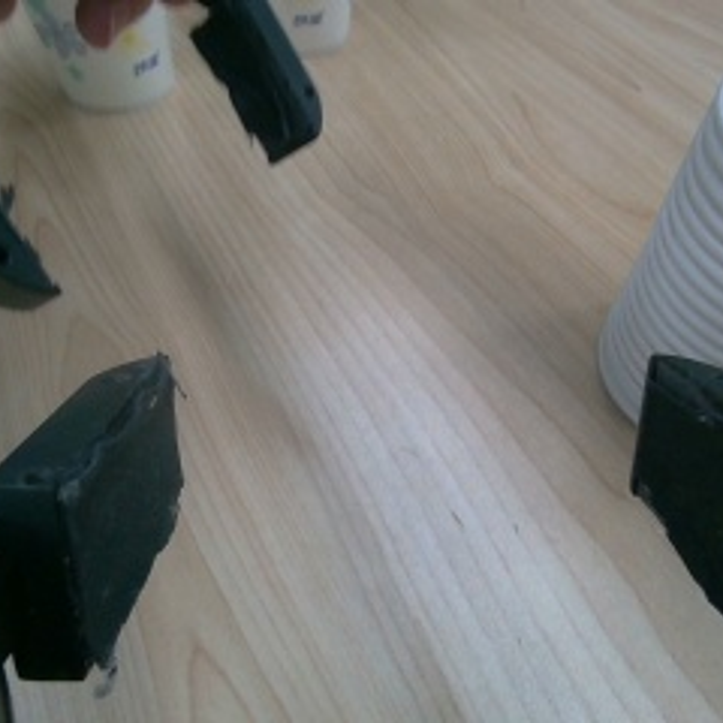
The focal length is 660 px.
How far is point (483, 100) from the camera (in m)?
0.315
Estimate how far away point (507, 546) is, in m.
0.186
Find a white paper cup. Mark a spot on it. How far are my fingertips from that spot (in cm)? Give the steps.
Where the fingertips would meet: at (405, 411), depth ≈ 11.2 cm
White paper cup: at (118, 76), depth ≈ 29.5 cm
Ahead = object depth - fingertip depth = 29.5 - 11.2 = 18.3 cm
Right of the fingertips ≈ -11.5 cm
Down from the fingertips ≈ -13.8 cm
Distance = √(ahead² + right² + down²) = √(18.3² + (-11.5)² + (-13.8)²) = 25.6 cm
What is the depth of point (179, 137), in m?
0.299
